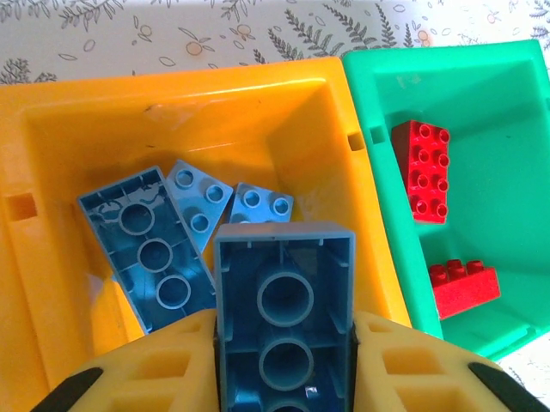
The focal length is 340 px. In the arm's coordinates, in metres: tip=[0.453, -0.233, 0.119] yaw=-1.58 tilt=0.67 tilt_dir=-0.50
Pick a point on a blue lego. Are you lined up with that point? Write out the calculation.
Blue lego: pixel (284, 300)
Going straight down, the gripper lands at: (284, 328)
Error right in the picture ~ -0.005 m
Error up in the picture ~ 0.010 m
Picture right, in the arm's axes = (cos(yaw), sin(yaw)) = (cos(-1.58), sin(-1.58)) = (-0.009, -1.000)
Picture up, in the arm's axes = (-sin(yaw), cos(yaw)) = (1.000, -0.009)
Move = error right * picture right + error up * picture up = -0.005 * (-0.009, -1.000) + 0.010 * (1.000, -0.009) = (0.010, 0.005) m
New position = tip + move = (0.453, -0.233) + (0.010, 0.005) = (0.463, -0.228) m
Length of the move = sqrt(0.010**2 + 0.005**2) = 0.011 m
Lined up (within 0.02 m)? 0.011 < 0.02, so yes
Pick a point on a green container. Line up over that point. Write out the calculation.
Green container: pixel (481, 103)
Going straight down, the gripper lands at: (284, 328)
Error right in the picture ~ 0.144 m
Error up in the picture ~ 0.107 m
Picture right, in the arm's axes = (cos(yaw), sin(yaw)) = (cos(-1.58), sin(-1.58)) = (-0.009, -1.000)
Picture up, in the arm's axes = (-sin(yaw), cos(yaw)) = (1.000, -0.009)
Move = error right * picture right + error up * picture up = 0.144 * (-0.009, -1.000) + 0.107 * (1.000, -0.009) = (0.106, -0.145) m
New position = tip + move = (0.453, -0.233) + (0.106, -0.145) = (0.559, -0.378) m
Length of the move = sqrt(0.106**2 + (-0.145)**2) = 0.180 m
Already lined up (within 0.02 m)? 0.180 >= 0.02, so no
